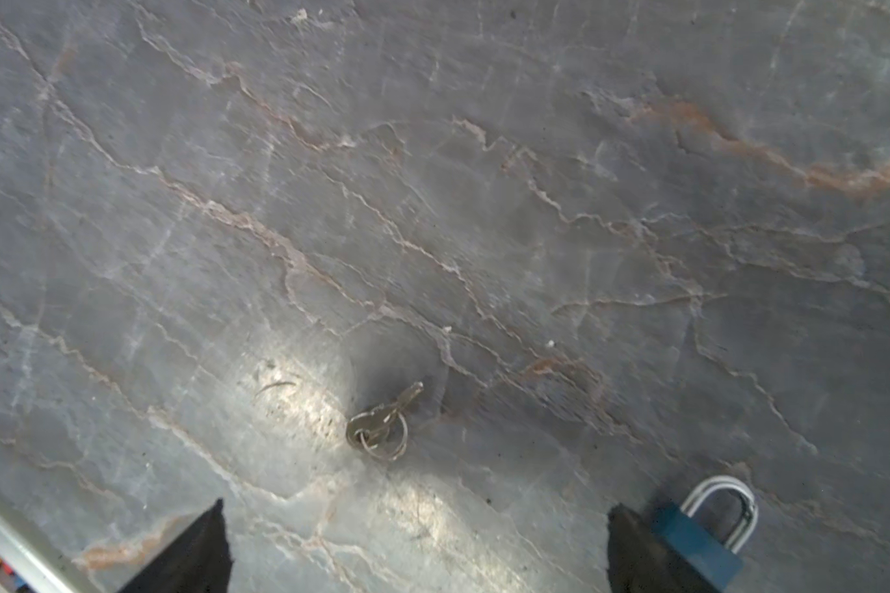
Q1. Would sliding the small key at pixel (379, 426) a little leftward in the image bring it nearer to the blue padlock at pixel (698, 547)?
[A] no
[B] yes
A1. [A] no

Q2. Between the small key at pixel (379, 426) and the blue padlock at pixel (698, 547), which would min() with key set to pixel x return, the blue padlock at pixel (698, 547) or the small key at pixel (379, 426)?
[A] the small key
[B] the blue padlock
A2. [A] the small key

